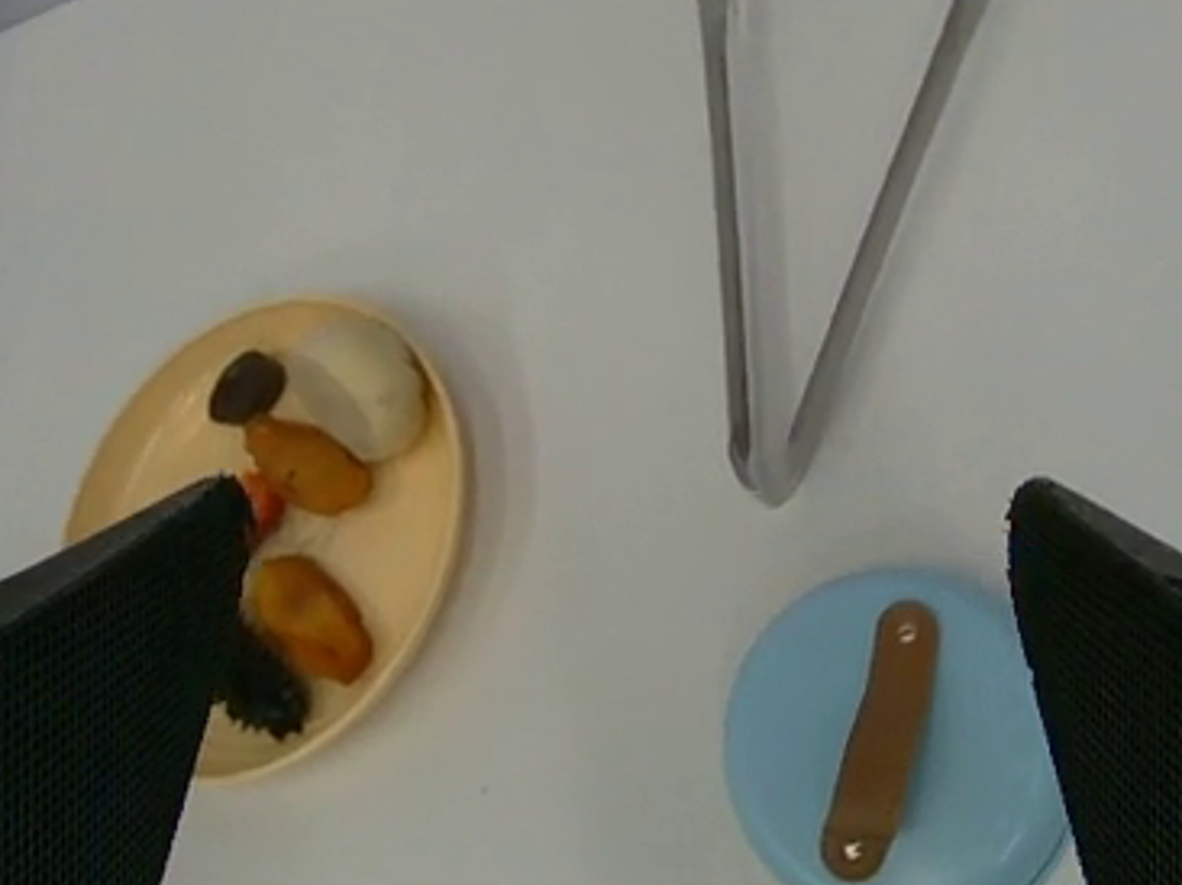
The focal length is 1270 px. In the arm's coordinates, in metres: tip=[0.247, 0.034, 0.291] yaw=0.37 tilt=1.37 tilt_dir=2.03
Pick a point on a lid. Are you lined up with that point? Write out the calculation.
Lid: at (976, 838)
Spot straight below the gripper: (990, 774)
Gap right in the image ≈ -0.007 m
Gap up in the image ≈ -0.017 m
Image right, in the arm's axes = (cos(yaw), sin(yaw)) = (cos(0.37), sin(0.37)) = (0.932, 0.362)
Image up, in the arm's axes = (-sin(yaw), cos(yaw)) = (-0.362, 0.932)
Move = gap right × image right + gap up × image up = -0.007 × (0.932, 0.362) + (-0.017) × (-0.362, 0.932) = (0.000, -0.018) m
New position = tip + move = (0.247, 0.034) + (0.000, -0.018) = (0.247, 0.016) m
Distance to move = √(0.000² + (-0.018)²) = 0.018 m
Lined up (within 0.02 m)? 0.018 < 0.02, so yes
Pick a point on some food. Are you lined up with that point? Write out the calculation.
Food: at (308, 466)
Spot straight below the gripper: (990, 774)
Gap right in the image ≈ -0.249 m
Gap up in the image ≈ 0.128 m
Image right, in the arm's axes = (cos(yaw), sin(yaw)) = (cos(0.37), sin(0.37)) = (0.932, 0.362)
Image up, in the arm's axes = (-sin(yaw), cos(yaw)) = (-0.362, 0.932)
Move = gap right × image right + gap up × image up = -0.249 × (0.932, 0.362) + 0.128 × (-0.362, 0.932) = (-0.278, 0.029) m
New position = tip + move = (0.247, 0.034) + (-0.278, 0.029) = (-0.031, 0.063) m
Distance to move = √((-0.278)² + 0.029²) = 0.280 m
Lined up (within 0.02 m)? 0.280 ≥ 0.02, so no
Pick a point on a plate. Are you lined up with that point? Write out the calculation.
Plate: at (395, 553)
Spot straight below the gripper: (990, 774)
Gap right in the image ≈ -0.219 m
Gap up in the image ≈ 0.096 m
Image right, in the arm's axes = (cos(yaw), sin(yaw)) = (cos(0.37), sin(0.37)) = (0.932, 0.362)
Image up, in the arm's axes = (-sin(yaw), cos(yaw)) = (-0.362, 0.932)
Move = gap right × image right + gap up × image up = -0.219 × (0.932, 0.362) + 0.096 × (-0.362, 0.932) = (-0.239, 0.010) m
New position = tip + move = (0.247, 0.034) + (-0.239, 0.010) = (0.008, 0.044) m
Distance to move = √((-0.239)² + 0.010²) = 0.239 m
Lined up (within 0.02 m)? 0.239 ≥ 0.02, so no
